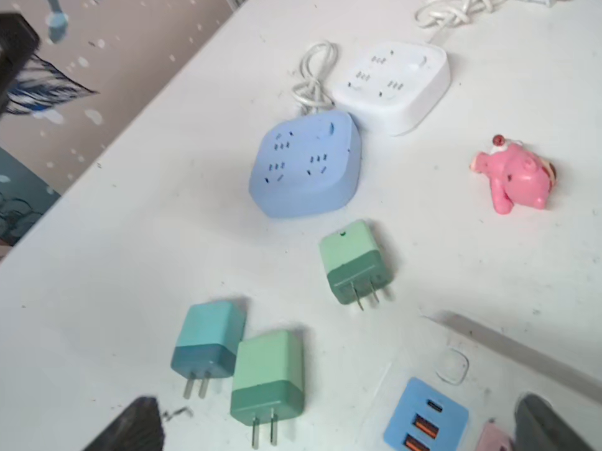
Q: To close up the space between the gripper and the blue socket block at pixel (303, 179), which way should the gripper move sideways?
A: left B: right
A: A
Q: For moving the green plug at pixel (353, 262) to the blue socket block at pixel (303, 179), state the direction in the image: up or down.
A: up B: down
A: A
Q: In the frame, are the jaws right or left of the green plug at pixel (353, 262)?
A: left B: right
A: A
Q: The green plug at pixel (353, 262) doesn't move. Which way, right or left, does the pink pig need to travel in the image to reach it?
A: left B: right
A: A
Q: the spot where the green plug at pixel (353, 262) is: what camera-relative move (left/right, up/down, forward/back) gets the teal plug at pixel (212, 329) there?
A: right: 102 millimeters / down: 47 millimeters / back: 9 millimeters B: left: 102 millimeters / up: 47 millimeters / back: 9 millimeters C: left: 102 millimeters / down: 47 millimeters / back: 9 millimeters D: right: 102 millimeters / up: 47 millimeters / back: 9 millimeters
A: D
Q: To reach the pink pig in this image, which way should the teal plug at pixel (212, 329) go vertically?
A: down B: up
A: B
